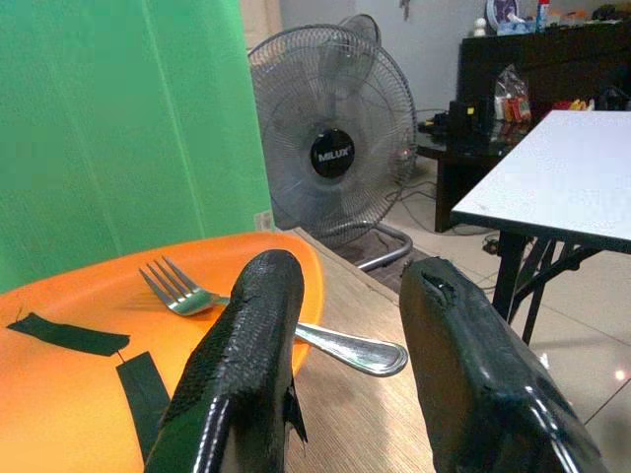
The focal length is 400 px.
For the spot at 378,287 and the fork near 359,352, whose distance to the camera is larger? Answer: The spot at 378,287.
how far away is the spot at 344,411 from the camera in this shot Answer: 24.6 cm.
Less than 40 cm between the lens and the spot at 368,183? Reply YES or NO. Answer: NO.
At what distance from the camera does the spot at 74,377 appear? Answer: 21.2 cm.
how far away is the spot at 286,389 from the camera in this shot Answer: 7.2 cm.
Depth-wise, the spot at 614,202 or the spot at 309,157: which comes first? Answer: The spot at 614,202.
